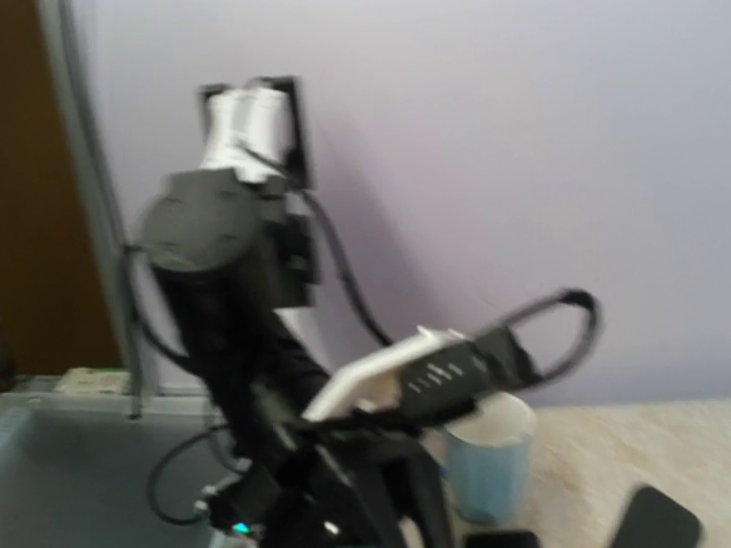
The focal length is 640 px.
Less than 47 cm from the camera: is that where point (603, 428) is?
no

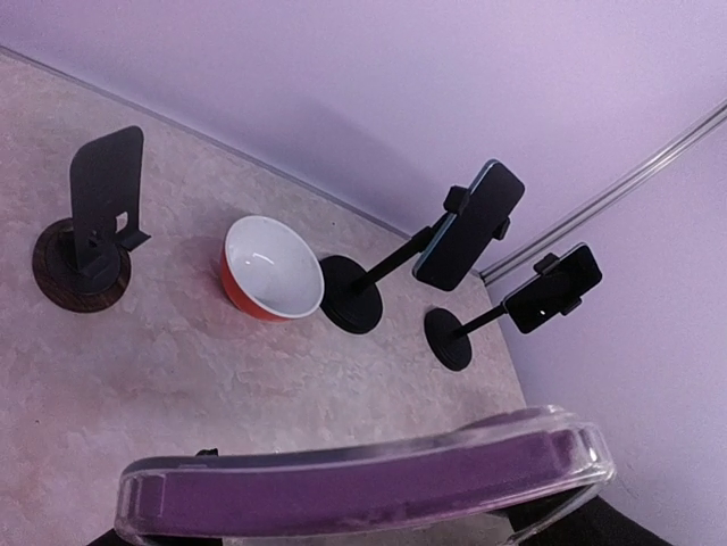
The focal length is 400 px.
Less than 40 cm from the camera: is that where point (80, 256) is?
yes

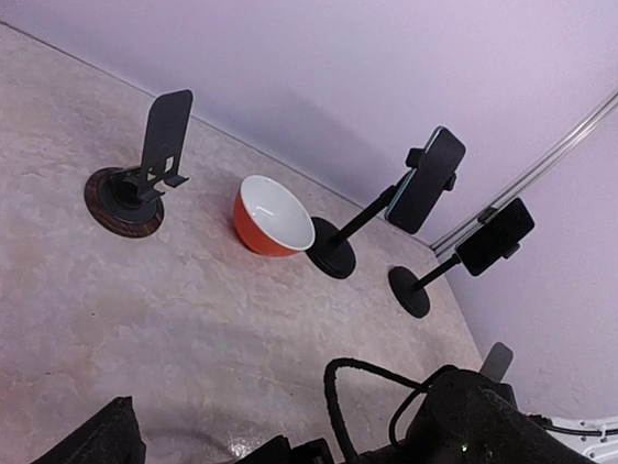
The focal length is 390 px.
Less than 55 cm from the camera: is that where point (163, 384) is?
yes

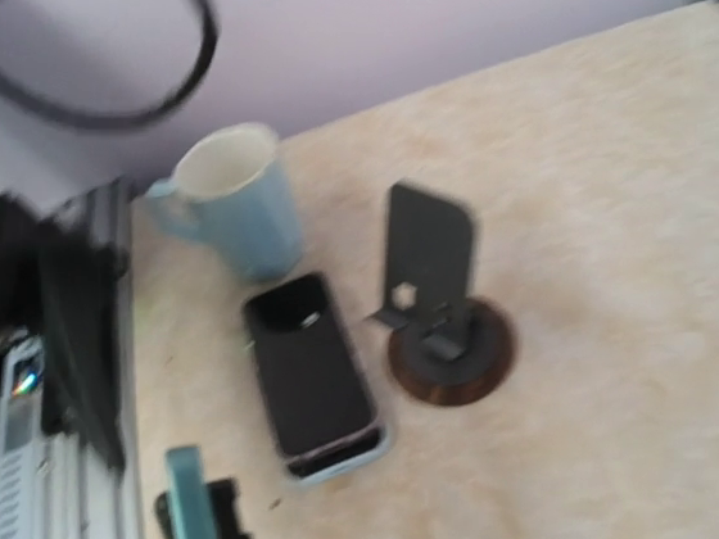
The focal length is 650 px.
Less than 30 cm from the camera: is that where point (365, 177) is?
no

